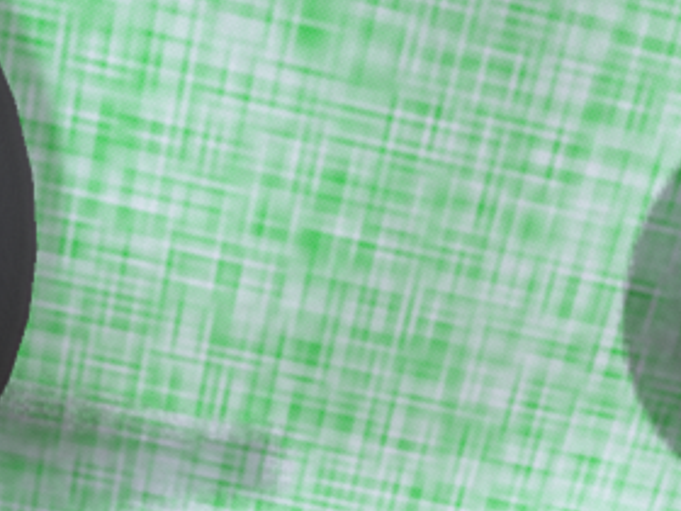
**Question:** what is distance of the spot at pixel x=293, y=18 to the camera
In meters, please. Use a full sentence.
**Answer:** From the lens, the spot at pixel x=293, y=18 is about 0.190 m away.

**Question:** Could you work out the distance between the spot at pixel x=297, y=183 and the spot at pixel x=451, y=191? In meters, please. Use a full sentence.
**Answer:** The vector from the spot at pixel x=297, y=183 to the spot at pixel x=451, y=191 has a length of 0.030 m.

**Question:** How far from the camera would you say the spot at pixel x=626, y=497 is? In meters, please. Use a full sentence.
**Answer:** From where the picture was taken, the spot at pixel x=626, y=497 is about 0.206 m away.

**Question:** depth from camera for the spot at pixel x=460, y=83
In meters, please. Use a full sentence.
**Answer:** In camera coordinates, the spot at pixel x=460, y=83 has a depth of 0.191 m.

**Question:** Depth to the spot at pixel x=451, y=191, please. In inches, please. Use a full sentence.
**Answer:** The camera sees the spot at pixel x=451, y=191 at a depth of 7.7 in.

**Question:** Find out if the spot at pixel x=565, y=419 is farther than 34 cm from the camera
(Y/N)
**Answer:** N.

